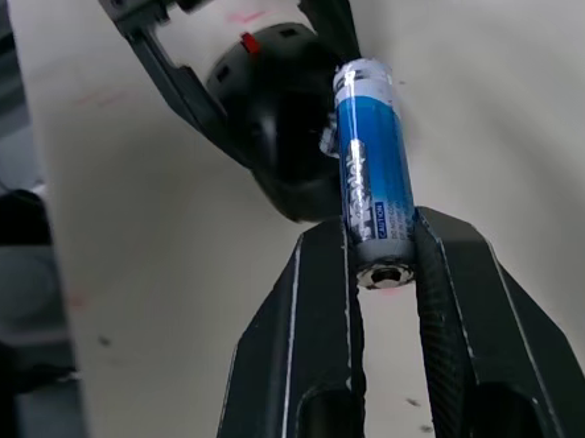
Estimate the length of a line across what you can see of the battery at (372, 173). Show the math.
Physical size ≈ 1.2 cm
Endpoints: (342, 179), (406, 168)
Size in pixels = √((406 - 342)² + (179 - 168)²) = 65 px
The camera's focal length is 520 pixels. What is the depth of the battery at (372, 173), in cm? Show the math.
Distance from the camera = focal length · physical size / size in pixels = 520 · 1.2 / 65 = 9.6 cm
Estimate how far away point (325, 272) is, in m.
0.076
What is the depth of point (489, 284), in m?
0.069
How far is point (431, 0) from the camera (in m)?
0.255
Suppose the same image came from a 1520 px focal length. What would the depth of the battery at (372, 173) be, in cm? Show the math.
Distance from the camera = focal length · physical size / size in pixels = 1520 · 1.2 / 65 = 28.1 cm
